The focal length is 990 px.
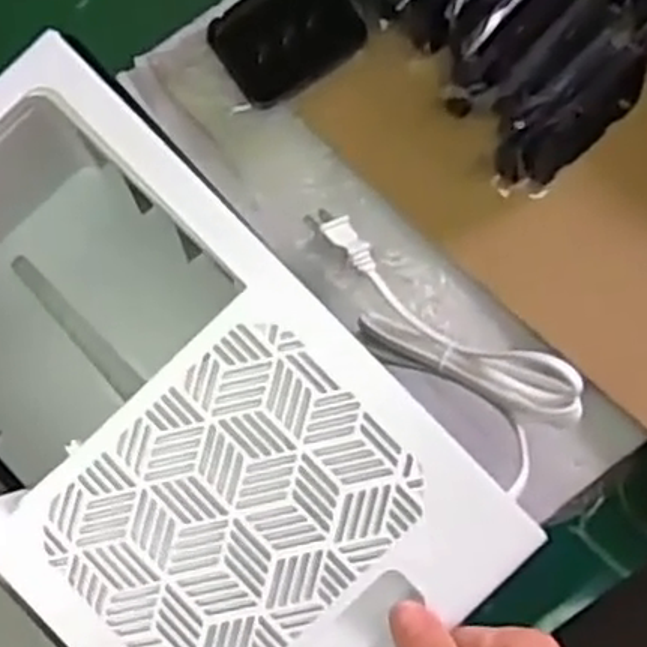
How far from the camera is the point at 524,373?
21.90 inches

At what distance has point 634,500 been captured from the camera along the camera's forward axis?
2.085 ft

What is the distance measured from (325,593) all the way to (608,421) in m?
0.255

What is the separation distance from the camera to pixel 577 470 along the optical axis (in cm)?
63.9

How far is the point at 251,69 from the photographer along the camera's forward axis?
0.623 metres

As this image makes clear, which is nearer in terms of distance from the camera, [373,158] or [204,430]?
[204,430]

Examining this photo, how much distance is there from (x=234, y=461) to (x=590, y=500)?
0.273 meters

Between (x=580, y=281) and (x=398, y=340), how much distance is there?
6.04 inches

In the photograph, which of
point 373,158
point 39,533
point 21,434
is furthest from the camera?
point 373,158

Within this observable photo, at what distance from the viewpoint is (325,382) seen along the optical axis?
1.553 ft

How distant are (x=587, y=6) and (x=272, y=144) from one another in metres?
0.195

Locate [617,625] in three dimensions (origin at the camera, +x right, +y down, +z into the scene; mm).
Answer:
(461, 476, 1577)

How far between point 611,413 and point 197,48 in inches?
13.49

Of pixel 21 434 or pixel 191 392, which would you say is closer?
pixel 191 392

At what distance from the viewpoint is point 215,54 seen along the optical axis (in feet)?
2.059

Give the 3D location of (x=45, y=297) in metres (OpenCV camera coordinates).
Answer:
(-0.175, -0.016, 0.614)

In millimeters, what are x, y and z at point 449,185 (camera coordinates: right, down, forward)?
(82, -91, 682)

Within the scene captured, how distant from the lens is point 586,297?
0.673m

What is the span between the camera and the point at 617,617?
1579 mm

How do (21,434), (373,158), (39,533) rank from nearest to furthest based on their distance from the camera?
(39,533) < (21,434) < (373,158)

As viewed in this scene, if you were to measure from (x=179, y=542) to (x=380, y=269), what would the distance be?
23.4 centimetres

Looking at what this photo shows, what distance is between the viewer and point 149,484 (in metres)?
0.461
